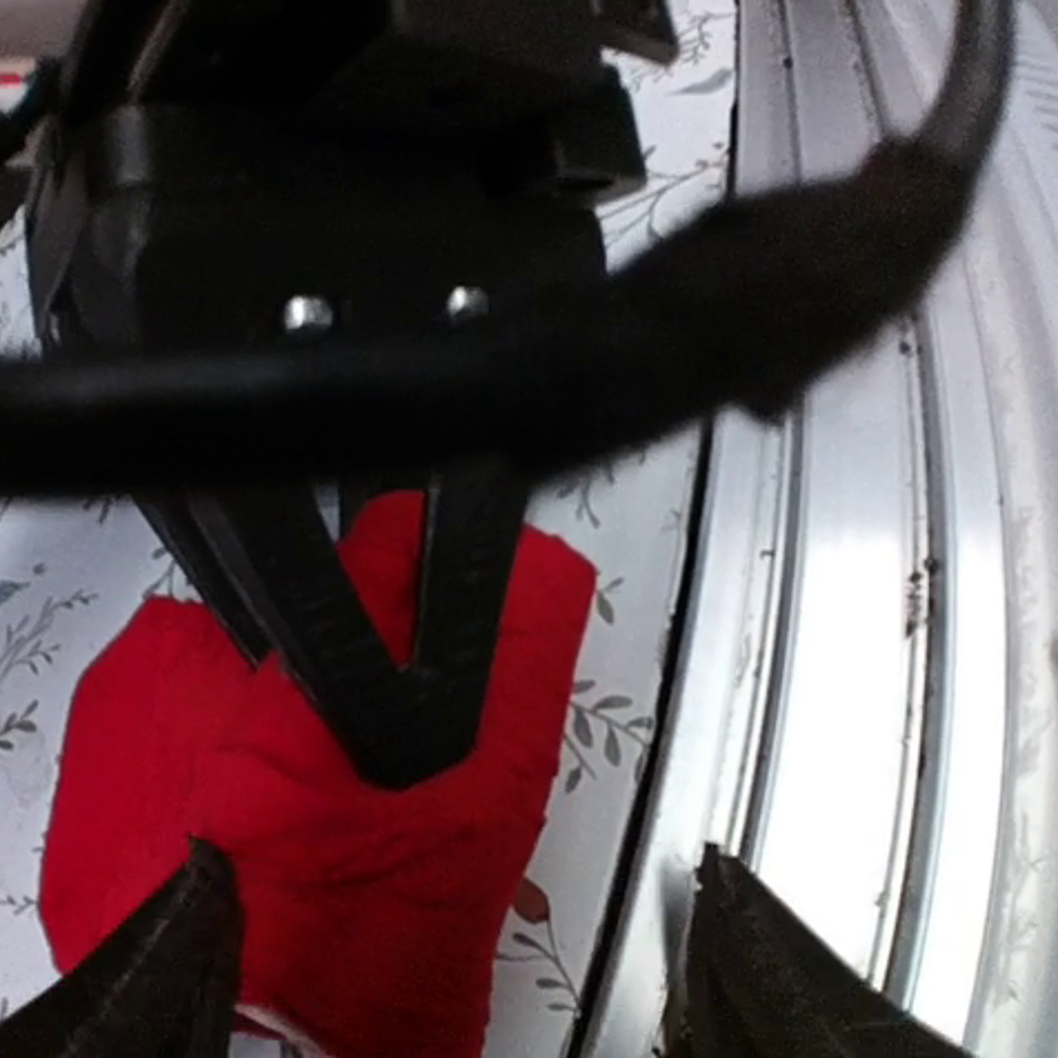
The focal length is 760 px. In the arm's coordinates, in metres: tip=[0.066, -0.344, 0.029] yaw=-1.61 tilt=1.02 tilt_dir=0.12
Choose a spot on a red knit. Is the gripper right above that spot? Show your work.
Red knit: pixel (378, 892)
Spot straight below the gripper: (459, 897)
Error right in the image ≈ -0.008 m
Error up in the image ≈ 0.001 m
Image right, in the arm's axes = (cos(yaw), sin(yaw)) = (cos(-1.61), sin(-1.61)) = (-0.039, -0.999)
Image up, in the arm's axes = (-sin(yaw), cos(yaw)) = (0.999, -0.039)
Move = error right × image right + error up × image up = -0.008 × (-0.039, -0.999) + 0.001 × (0.999, -0.039) = (0.001, 0.008) m
Target = tip + move = (0.066, -0.344) + (0.001, 0.008) = (0.067, -0.336) m
Distance to move = √(0.001² + 0.008²) = 0.008 m
Lined up (within 0.02 m)? 0.008 < 0.02, so yes
